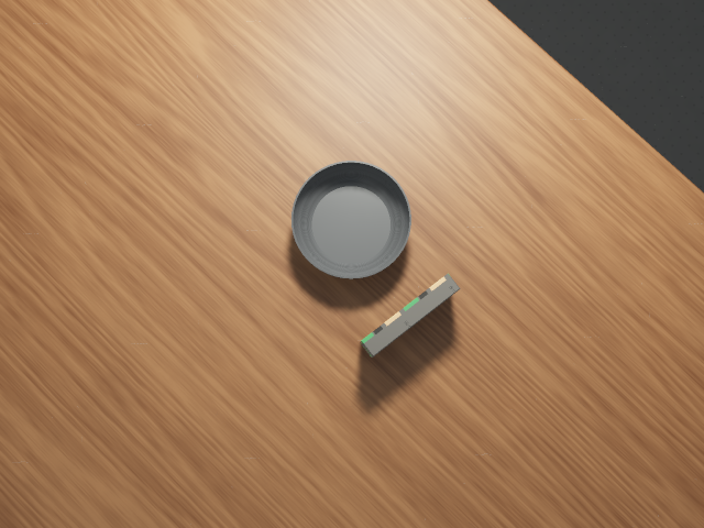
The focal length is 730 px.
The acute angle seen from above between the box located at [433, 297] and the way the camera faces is 51 deg.
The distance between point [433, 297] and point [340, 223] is 12.6 cm.
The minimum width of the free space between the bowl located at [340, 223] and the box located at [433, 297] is 4.0 cm.
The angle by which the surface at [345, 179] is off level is 44 deg.
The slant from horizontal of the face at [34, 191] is 0 deg.
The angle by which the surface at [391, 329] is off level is 0 deg.
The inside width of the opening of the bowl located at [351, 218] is 11.0 cm.
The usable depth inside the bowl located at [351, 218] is 2.8 cm.
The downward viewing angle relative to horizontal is 82 deg.
